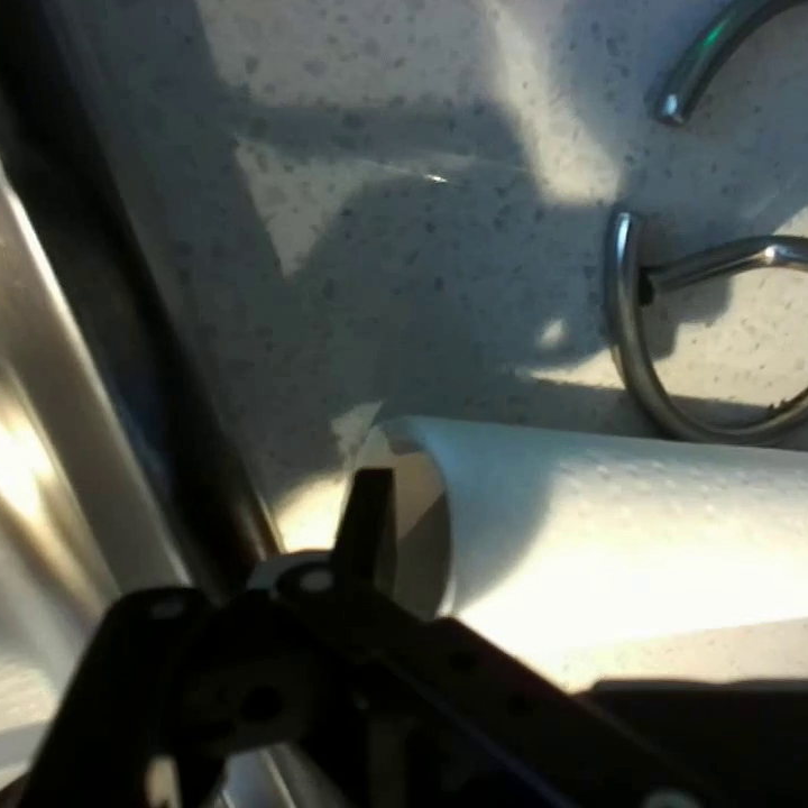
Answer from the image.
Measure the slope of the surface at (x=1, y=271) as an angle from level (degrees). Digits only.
69

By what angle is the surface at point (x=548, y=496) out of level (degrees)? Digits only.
45

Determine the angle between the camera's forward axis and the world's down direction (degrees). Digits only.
35

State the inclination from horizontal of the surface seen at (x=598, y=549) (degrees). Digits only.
20

